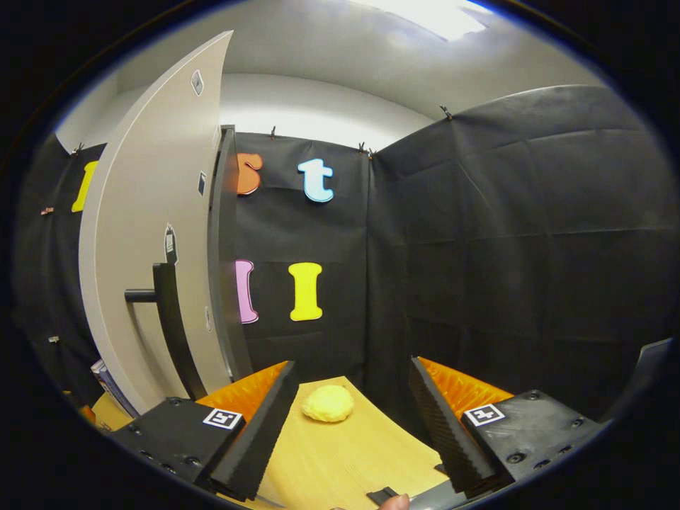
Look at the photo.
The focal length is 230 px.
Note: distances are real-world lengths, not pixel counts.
**Question:** Next, the distance between point (416, 242) and point (508, 335).
**Answer:** 54.3 centimeters

**Question:** Out of point (299, 171) and point (416, 242), which is closer in?
**Answer:** point (416, 242)

**Question:** What distance separates point (508, 335) from the camera?
**Answer:** 49.0 centimeters

**Question:** depth from camera for point (365, 311)
**Answer:** 118.9 centimeters

**Question:** Distance of point (324, 389) from camera < 100 centimeters? Yes or no?
**Answer:** yes

**Question:** Is point (413, 183) set back farther from the camera than point (302, 219)? Yes or no?
**Answer:** no

**Question:** Straight-line distance, point (299, 171) to point (365, 311)?
**Answer:** 90.0 centimeters

